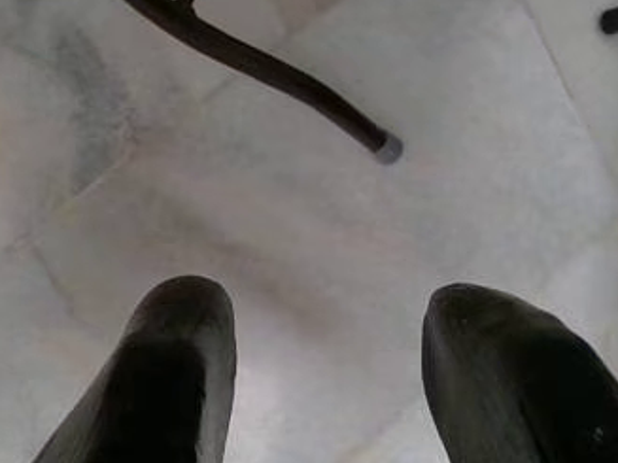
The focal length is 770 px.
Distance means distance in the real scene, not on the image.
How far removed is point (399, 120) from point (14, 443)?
0.442 meters

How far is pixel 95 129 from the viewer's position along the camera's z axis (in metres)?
0.663

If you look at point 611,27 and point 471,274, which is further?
point 611,27

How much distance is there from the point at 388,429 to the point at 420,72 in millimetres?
331

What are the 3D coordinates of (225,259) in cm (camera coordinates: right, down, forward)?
(-7.3, 2.5, 66.5)

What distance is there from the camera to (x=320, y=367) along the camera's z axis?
26.25 inches

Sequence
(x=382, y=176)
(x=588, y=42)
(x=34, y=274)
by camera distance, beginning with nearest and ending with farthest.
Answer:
(x=34, y=274), (x=382, y=176), (x=588, y=42)

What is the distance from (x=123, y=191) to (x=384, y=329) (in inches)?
10.25

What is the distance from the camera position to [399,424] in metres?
0.670

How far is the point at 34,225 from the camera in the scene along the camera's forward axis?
640 mm

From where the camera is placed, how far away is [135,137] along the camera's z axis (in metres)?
0.668

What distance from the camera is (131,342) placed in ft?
0.243

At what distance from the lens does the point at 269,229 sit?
67.7cm

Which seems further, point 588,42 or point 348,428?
point 588,42

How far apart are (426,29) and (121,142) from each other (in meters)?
0.308

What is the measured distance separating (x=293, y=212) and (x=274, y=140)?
0.068 m

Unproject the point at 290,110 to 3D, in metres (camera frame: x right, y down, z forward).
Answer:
(-0.018, -0.110, 0.698)

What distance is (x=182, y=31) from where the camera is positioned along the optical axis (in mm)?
540

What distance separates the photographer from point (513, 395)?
2.86 inches

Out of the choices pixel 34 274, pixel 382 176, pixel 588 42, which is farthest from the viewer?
pixel 588 42

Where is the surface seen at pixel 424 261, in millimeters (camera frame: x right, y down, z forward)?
(104, 28, 699)

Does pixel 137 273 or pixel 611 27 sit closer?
pixel 137 273

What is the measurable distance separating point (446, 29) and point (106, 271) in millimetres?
393
